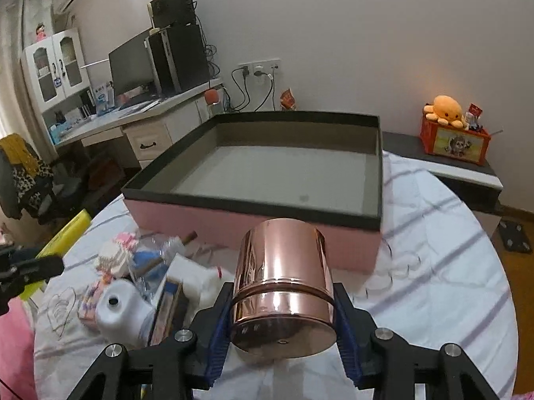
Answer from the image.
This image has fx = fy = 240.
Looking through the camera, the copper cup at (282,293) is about 8.7 cm away.
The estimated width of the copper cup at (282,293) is 4.0 cm.
